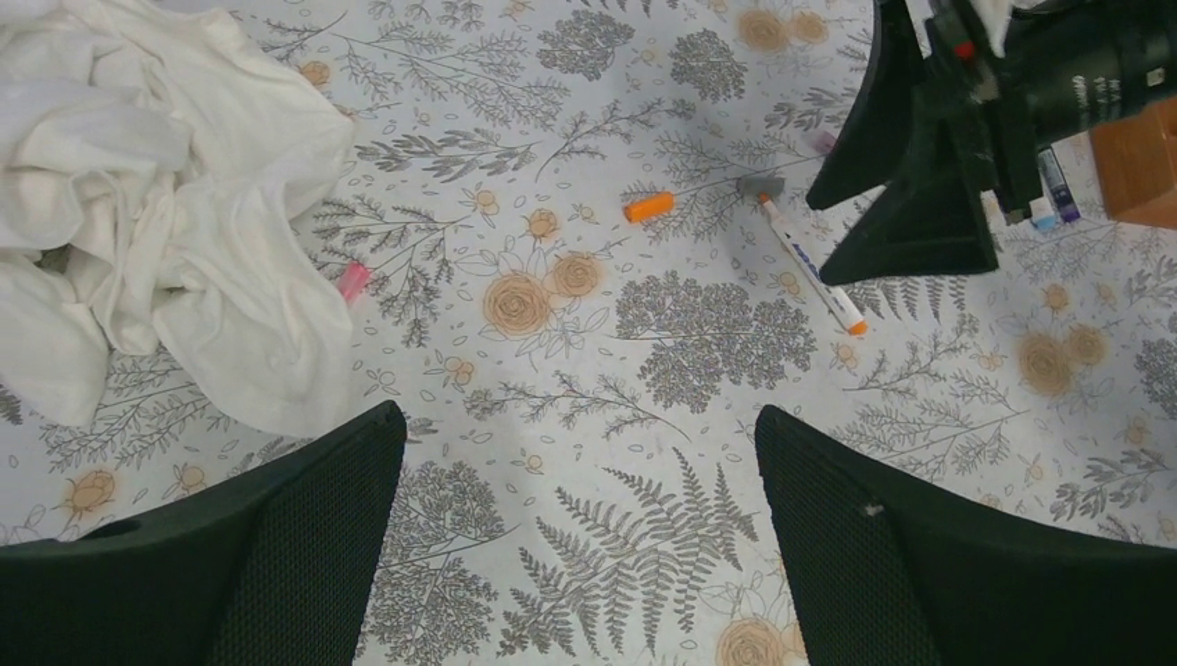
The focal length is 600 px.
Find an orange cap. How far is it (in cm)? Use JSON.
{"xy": [651, 207], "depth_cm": 38.1}
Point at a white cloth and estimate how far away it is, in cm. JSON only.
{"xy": [174, 142], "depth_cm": 29.8}
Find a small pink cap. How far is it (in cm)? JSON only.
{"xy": [353, 280], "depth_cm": 33.4}
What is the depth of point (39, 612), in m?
0.05
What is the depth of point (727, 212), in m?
0.40
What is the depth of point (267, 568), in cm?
8.5
